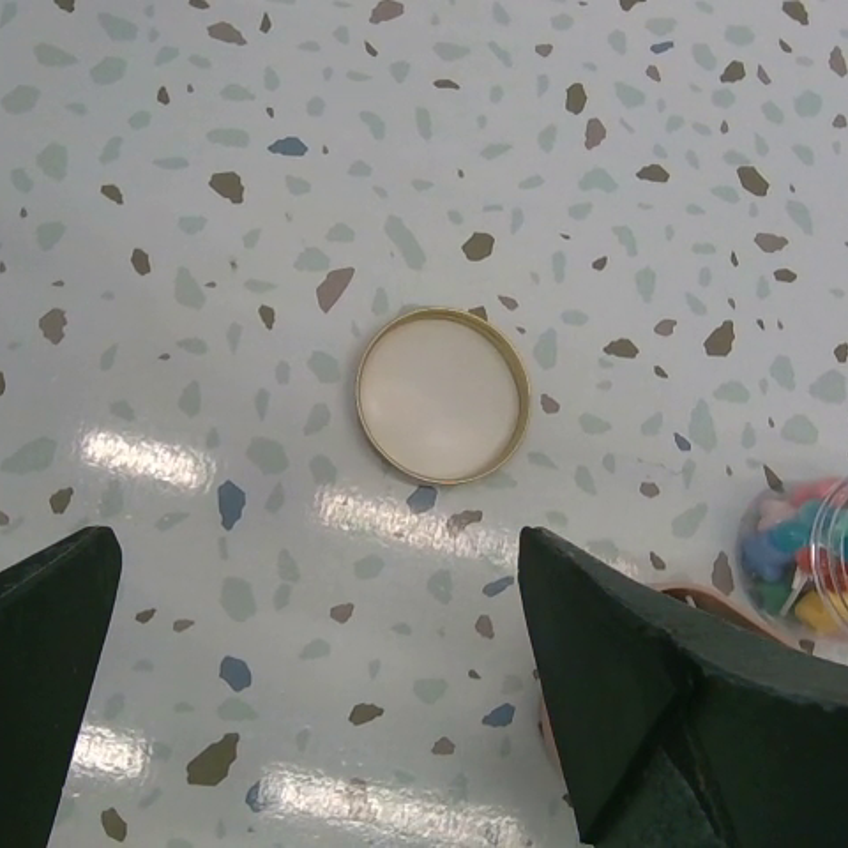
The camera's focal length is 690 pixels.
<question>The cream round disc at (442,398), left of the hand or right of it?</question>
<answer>right</answer>
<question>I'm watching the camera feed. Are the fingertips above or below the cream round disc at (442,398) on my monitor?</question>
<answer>below</answer>
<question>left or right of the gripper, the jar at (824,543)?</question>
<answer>right</answer>
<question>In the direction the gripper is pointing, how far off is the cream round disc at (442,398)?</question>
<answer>0.154 meters</answer>
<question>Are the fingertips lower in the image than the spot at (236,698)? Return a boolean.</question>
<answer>false</answer>
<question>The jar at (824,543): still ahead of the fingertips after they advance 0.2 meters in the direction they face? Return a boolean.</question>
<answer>false</answer>
